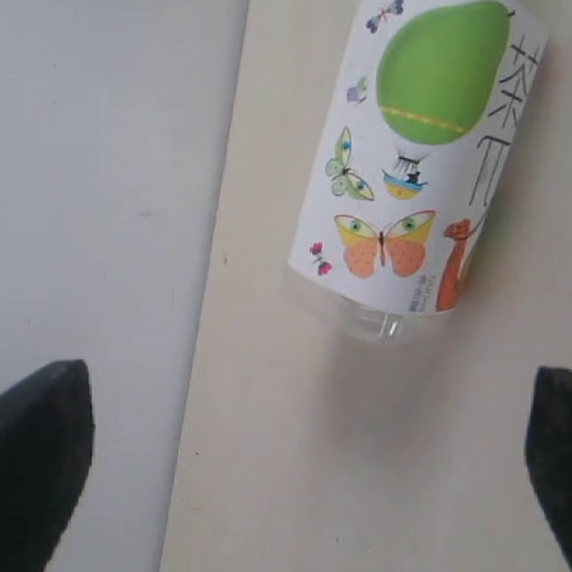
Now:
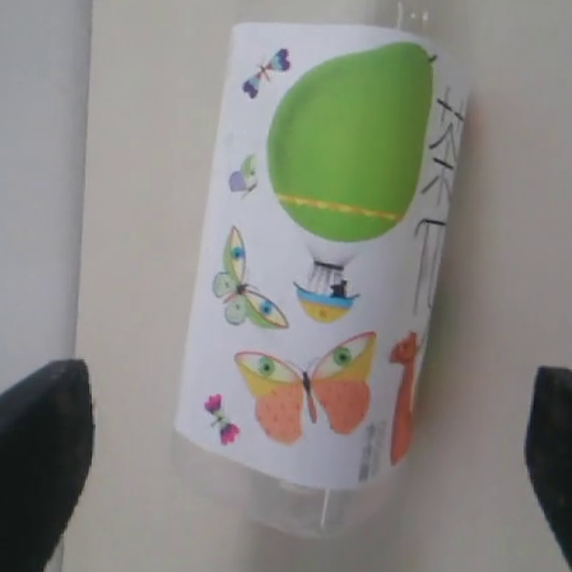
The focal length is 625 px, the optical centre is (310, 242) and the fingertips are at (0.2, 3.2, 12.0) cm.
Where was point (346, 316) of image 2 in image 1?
[415, 196]
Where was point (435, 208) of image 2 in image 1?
[500, 129]
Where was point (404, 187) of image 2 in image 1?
[473, 109]
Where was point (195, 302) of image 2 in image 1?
[312, 178]
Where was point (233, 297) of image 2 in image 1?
[339, 176]
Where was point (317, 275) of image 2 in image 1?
[399, 166]
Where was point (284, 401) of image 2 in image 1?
[364, 250]
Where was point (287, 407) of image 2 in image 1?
[366, 254]
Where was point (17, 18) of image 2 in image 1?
out of view
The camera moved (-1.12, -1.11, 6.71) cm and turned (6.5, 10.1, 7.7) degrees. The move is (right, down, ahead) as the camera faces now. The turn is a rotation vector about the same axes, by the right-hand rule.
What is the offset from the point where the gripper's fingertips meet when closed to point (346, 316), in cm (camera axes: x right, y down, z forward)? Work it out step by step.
In image 1: (415, 196)
Lens distortion: small
Corrected for the turn = (415, 196) rotated by (-6.5, -10.1, -7.7) degrees = (302, 261)
Disparity in y = 261 − 316 = -55 px
Pixels from centre = 261 − 242 = 19 px
Depth = (focal length × move down − pixels from centre × move ahead) ÷ disparity = (625 × (-1.11) − 19 × 6.71) ÷ (-55) = (-693.75 − 127.49) ÷ (-55) = -821.24 ÷ (-55) = 14.9 cm
Right of the camera = (x − centre x) × depth ÷ focal length = (346 − 310) × 14.9 ÷ 625 = 0.9 cm
Down from the camera = (y − centre y) × depth ÷ focal length = (316 − 242) × 14.9 ÷ 625 = 1.8 cm
From the fingertips = (right, down, depth) − fingertips = (0.9, 1.8, 14.9) − (0.2, 3.2, 12.0) = (0.7, -1.4, 2.9) cm
Between the fingers? no
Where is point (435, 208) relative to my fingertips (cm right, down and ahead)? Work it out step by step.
In image 1: (500, 129)
Lens distortion: small
Corrected for the turn = (500, 129) rotated by (-6.5, -10.1, -7.7) degrees = (372, 188)
Disparity in x = 372 − 435 = -63 px
Pixels from centre = 372 − 310 = 62 px
Depth = (focal length × move right − pixels from centre × move ahead) ÷ disparity = (625 × (-1.12) − 62 × 6.71) ÷ (-63) = (-700 − 416.02) ÷ (-63) = -1116.02 ÷ (-63) = 17.7 cm
Right of the camera = (x − centre x) × depth ÷ focal length = (435 − 310) × 17.7 ÷ 625 = 3.5 cm
Down from the camera = (y − centre y) × depth ÷ focal length = (208 − 242) × 17.7 ÷ 625 = -1.0 cm
From the fingertips = (right, down, depth) − fingertips = (3.5, -1.0, 17.7) − (0.2, 3.2, 12.0) = (3.3, -4.2, 5.7) cm
Between the fingers? no
